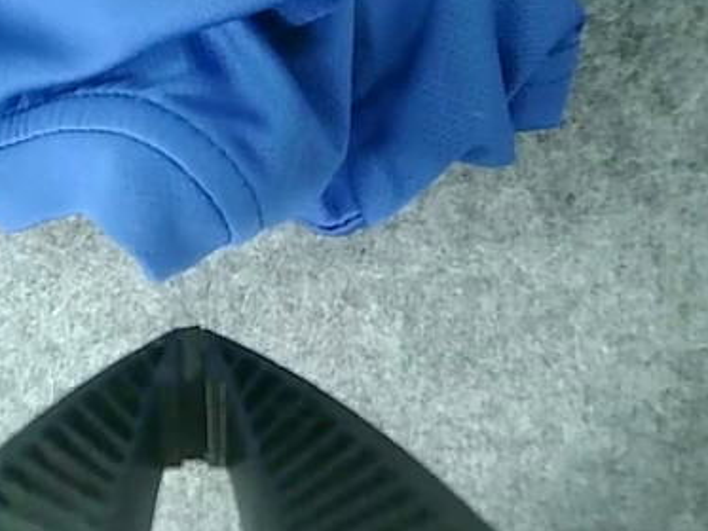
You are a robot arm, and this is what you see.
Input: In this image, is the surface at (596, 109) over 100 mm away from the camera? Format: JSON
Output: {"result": true}
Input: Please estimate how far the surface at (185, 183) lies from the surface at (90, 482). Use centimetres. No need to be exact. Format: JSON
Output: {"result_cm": 6}
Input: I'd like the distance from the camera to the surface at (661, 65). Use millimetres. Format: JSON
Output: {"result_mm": 188}
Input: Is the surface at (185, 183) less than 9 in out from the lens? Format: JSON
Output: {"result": true}
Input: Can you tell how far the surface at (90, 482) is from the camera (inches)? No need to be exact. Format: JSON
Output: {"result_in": 4}
